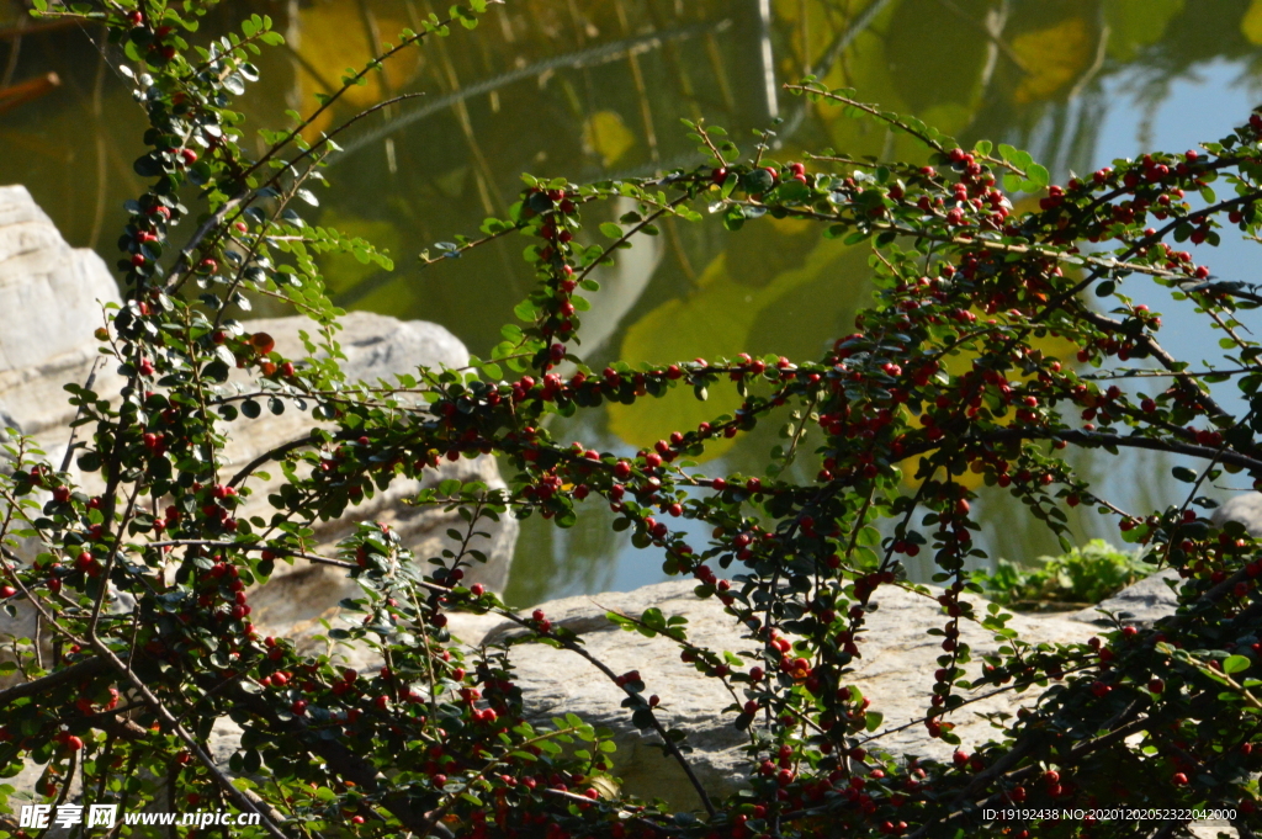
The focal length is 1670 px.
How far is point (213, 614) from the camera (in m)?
1.10
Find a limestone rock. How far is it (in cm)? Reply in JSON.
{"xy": [704, 697], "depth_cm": 142.0}
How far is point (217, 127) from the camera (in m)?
1.11
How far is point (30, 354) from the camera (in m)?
1.66
